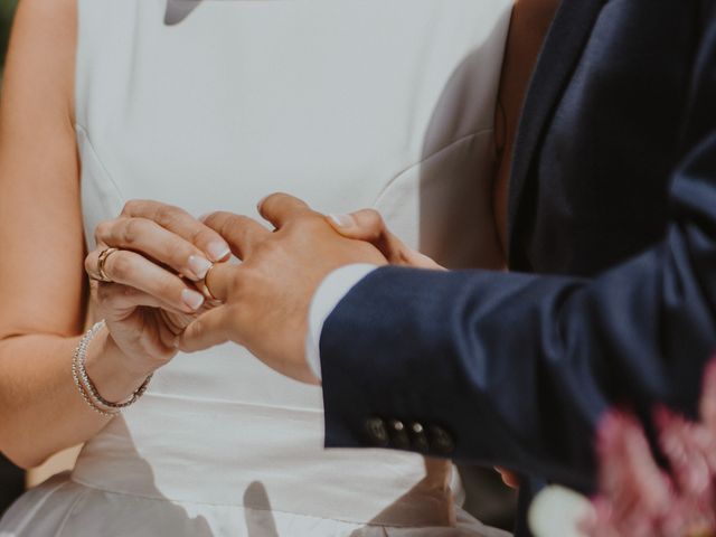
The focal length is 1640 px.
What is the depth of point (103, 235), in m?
0.893
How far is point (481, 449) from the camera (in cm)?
72.1
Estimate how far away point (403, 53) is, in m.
1.022
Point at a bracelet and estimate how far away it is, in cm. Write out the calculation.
Pixel: (90, 385)
Opposite edges: (77, 345), (118, 413)
Size in pixels = sqrt((118 - 77)^2 + (413 - 345)^2) = 79 px
True size: about 4.8 cm
Depth = focal length * true size / size in pixels = 1640 * 4.8 / 79 = 99.6 cm
